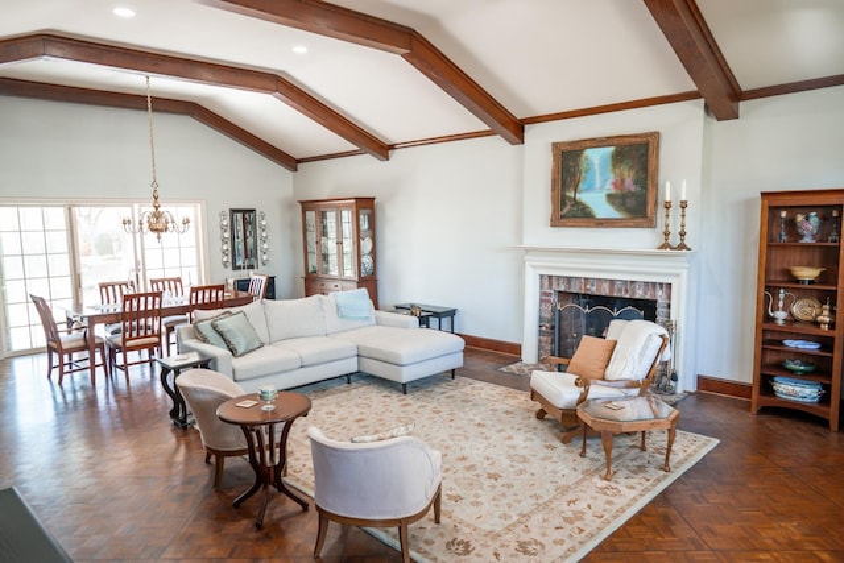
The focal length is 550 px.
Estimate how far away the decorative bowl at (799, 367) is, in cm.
492.6
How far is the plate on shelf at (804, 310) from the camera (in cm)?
494.5
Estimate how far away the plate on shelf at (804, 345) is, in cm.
485.4
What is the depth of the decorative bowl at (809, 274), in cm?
482.0
